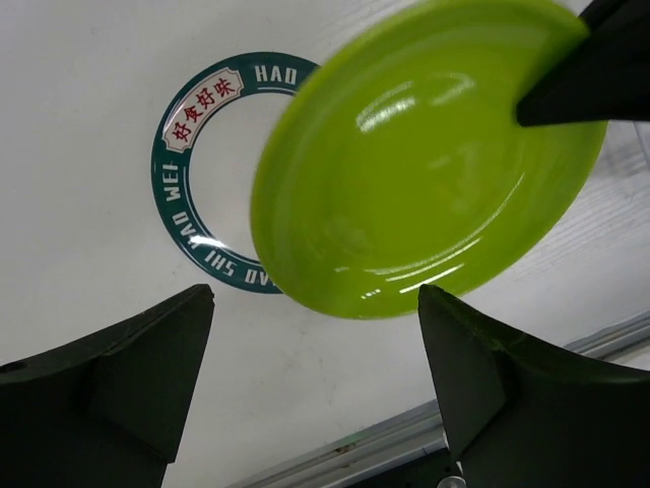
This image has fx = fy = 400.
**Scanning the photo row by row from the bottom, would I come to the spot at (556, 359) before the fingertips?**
Yes.

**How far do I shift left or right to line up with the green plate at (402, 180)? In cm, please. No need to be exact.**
Right: 4 cm.

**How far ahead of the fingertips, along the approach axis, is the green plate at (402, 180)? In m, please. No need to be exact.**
0.05 m.

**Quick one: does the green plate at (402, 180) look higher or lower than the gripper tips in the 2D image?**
Higher.

